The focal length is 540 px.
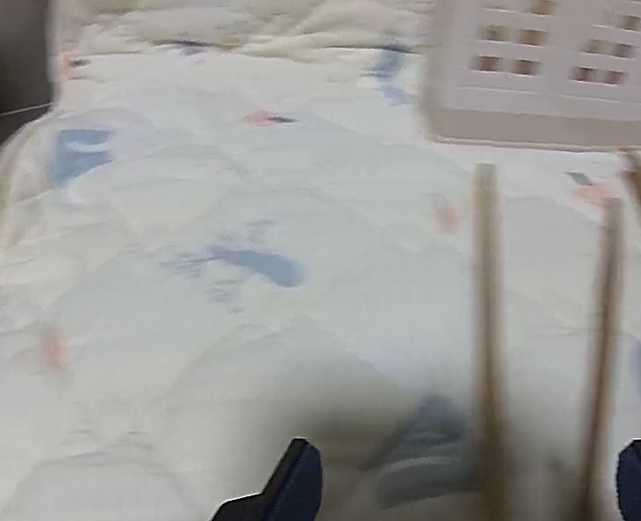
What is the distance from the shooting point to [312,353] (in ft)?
0.65

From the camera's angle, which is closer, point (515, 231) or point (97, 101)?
point (515, 231)

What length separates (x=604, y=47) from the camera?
27.3 cm

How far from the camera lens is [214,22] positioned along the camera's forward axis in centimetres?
36.3

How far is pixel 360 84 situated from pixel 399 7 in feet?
0.22

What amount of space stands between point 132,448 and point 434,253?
151mm

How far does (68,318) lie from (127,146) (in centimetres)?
13.0

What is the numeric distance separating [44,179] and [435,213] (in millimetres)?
220

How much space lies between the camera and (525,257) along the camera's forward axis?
237mm

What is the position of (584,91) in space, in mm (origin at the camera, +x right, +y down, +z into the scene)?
(155, -108, 293)

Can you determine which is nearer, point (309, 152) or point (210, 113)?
point (309, 152)

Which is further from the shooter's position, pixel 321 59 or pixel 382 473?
pixel 321 59

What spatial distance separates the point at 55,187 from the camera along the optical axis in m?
0.28

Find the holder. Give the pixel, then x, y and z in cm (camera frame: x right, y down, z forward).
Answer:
(566, 41), at (13.3, -13.0, 27.1)

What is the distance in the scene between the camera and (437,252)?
241 mm

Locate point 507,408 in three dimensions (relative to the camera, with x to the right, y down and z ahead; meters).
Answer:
(0.064, 0.052, 0.176)

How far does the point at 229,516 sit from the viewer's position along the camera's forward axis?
86 millimetres

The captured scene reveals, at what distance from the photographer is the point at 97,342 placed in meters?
0.20
